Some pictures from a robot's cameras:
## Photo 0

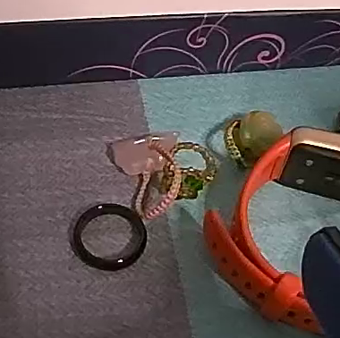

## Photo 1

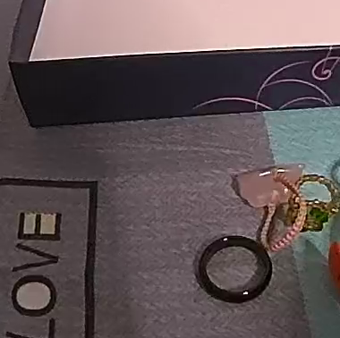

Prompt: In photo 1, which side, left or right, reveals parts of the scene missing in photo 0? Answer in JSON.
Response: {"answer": "left"}

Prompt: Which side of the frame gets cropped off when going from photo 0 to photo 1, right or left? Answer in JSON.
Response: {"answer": "right"}

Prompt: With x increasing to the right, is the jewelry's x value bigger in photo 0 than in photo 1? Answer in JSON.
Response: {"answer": "no"}

